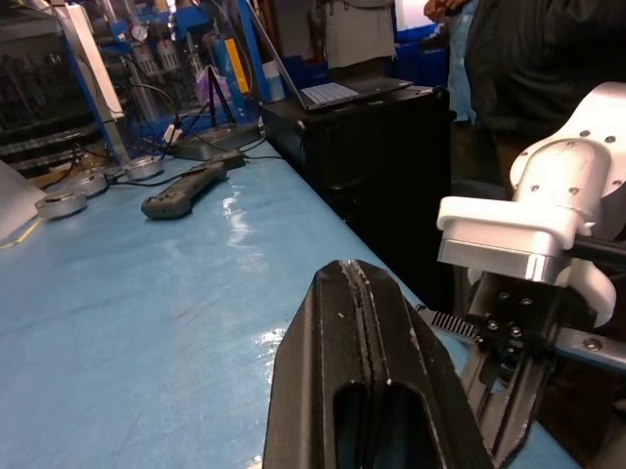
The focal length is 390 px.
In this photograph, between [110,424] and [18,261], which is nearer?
[110,424]

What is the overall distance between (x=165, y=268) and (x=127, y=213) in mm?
278

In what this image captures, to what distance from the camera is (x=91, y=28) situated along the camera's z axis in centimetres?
89.6

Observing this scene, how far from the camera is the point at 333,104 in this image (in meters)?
0.769

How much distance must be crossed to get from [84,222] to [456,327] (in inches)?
28.12

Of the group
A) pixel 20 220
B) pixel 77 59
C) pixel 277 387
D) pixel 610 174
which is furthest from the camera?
pixel 77 59

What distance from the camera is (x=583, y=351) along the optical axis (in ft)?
0.514

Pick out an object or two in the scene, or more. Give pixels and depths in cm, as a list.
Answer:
- dark handset [187,190]: 65.1 cm
- laptop [328,93]: 84.9 cm

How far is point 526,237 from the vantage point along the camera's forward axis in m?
0.146

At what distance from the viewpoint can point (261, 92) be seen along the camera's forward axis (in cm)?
107.4

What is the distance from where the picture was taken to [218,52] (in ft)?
3.533

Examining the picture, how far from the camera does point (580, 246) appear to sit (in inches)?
5.69

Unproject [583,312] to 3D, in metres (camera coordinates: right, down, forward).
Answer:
(0.122, 0.034, 0.172)

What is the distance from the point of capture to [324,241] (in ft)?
1.523

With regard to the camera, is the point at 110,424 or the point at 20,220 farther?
the point at 20,220

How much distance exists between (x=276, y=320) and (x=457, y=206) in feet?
0.748

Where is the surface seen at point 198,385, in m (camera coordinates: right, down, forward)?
(-0.088, 0.117, 0.302)

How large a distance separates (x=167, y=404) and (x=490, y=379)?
0.231m
